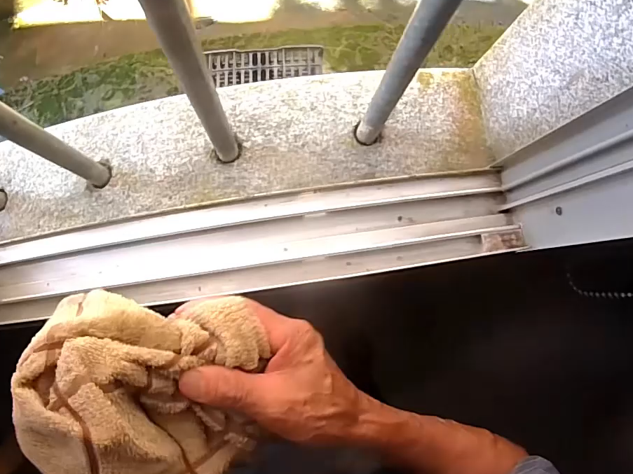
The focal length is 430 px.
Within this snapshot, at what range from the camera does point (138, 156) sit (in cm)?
41.3

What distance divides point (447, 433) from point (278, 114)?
1.098ft

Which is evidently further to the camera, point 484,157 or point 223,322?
point 484,157

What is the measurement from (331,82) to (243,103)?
0.094 metres

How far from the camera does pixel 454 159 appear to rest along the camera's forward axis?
43.5cm

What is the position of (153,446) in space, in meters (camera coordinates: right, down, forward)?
(-0.091, 0.115, 0.207)

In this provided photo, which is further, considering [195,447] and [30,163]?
[30,163]

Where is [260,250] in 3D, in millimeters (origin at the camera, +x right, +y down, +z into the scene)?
(-48, 11, 368)

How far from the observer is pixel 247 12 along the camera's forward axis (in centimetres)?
162.5

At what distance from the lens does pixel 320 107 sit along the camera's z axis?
16.93 inches

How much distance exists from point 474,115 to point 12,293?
51.2cm

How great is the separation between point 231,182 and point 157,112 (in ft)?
0.368

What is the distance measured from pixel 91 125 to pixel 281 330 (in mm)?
317

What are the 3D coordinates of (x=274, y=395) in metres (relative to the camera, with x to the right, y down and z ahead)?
(-0.025, 0.094, 0.246)

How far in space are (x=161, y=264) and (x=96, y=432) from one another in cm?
19.5

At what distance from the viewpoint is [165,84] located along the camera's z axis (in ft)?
4.844

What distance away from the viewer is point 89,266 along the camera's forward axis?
356mm

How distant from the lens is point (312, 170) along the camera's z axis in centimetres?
42.4

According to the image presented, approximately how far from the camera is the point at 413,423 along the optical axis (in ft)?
0.963

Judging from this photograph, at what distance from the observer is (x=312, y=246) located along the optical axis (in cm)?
37.0
